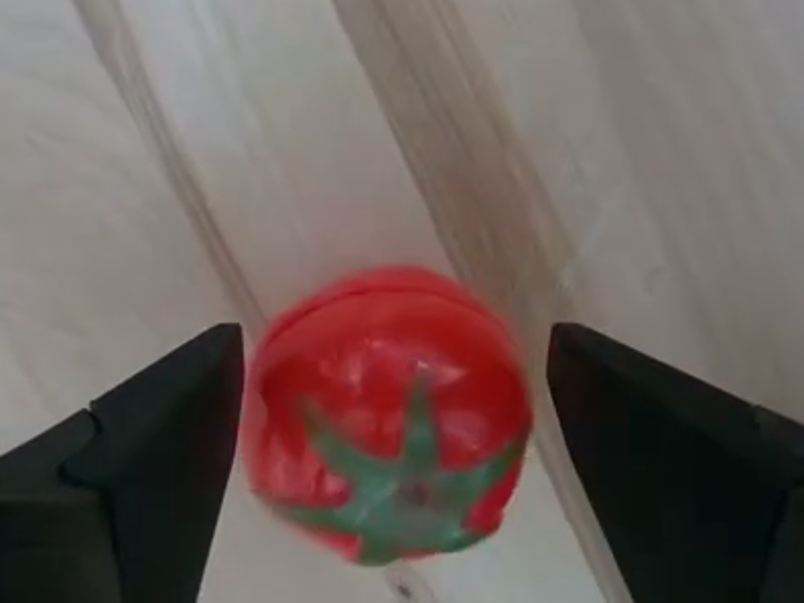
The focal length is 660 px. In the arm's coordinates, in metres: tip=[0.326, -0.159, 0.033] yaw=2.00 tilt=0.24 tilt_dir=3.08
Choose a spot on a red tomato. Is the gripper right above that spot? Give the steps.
Red tomato: at (384, 409)
Going straight down, the gripper lands at: (400, 355)
Gap right in the picture ~ -0.003 m
Gap up in the picture ~ -0.009 m
Picture right, in the arm's axes = (cos(yaw), sin(yaw)) = (cos(2.00), sin(2.00)) = (-0.416, 0.909)
Picture up, in the arm's axes = (-sin(yaw), cos(yaw)) = (-0.909, -0.416)
Move = gap right * picture right + gap up * picture up = -0.003 * (-0.416, 0.909) + (-0.009) * (-0.909, -0.416) = (0.009, 0.001) m
New position = tip + move = (0.326, -0.159) + (0.009, 0.001) = (0.335, -0.158) m
Distance to move = sqrt(0.009**2 + 0.001**2) = 0.009 m
Lined up (within 0.02 m)? 0.009 < 0.02, so yes
